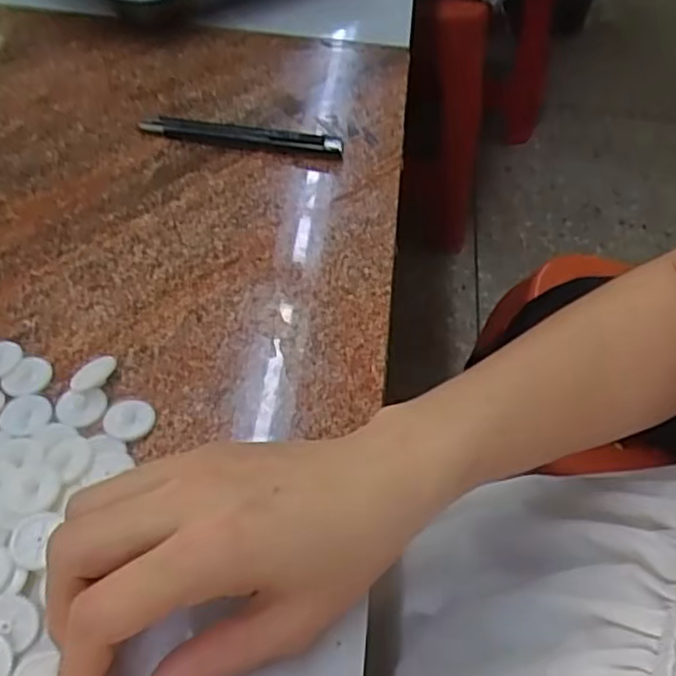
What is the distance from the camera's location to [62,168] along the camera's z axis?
0.427 meters

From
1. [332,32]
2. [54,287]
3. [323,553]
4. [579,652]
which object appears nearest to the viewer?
[323,553]

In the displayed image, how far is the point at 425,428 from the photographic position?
281 millimetres

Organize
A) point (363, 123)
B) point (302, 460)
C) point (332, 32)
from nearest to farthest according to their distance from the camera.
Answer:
point (302, 460), point (363, 123), point (332, 32)

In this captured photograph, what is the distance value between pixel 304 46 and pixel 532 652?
44.6cm

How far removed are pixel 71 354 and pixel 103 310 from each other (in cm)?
2.9

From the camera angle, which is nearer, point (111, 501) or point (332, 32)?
point (111, 501)

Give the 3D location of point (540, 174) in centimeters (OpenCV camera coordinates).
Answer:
(49.2, -39.8, 161.8)

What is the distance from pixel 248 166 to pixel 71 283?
133mm

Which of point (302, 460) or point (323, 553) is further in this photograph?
point (302, 460)

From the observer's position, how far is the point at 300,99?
0.481 m

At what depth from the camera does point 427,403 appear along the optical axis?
0.300 m

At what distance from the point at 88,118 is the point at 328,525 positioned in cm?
34.9

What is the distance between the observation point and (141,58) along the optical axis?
503 millimetres

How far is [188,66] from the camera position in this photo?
502 mm

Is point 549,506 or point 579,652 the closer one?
point 579,652

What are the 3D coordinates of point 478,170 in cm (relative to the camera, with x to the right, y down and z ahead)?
(33.5, -40.1, 160.0)

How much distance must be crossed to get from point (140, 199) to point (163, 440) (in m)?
0.166

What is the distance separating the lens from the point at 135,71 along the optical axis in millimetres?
494

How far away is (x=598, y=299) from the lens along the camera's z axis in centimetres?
35.9

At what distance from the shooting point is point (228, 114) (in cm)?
47.0

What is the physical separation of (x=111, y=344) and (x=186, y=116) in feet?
0.651

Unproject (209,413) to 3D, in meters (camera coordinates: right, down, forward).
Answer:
(-0.061, 0.035, 0.327)
